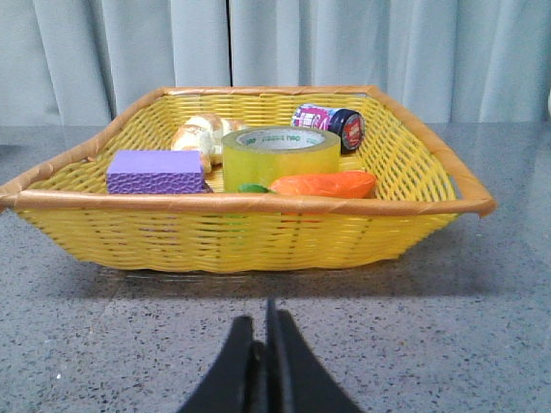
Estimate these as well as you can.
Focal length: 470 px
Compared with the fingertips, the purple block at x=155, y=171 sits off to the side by 68 mm to the left.
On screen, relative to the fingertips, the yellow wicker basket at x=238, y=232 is higher.
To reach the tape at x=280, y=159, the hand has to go right.
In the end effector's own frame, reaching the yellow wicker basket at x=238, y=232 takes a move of 13 mm to the left, 34 mm down and 161 mm forward.
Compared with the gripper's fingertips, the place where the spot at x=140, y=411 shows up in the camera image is lower.
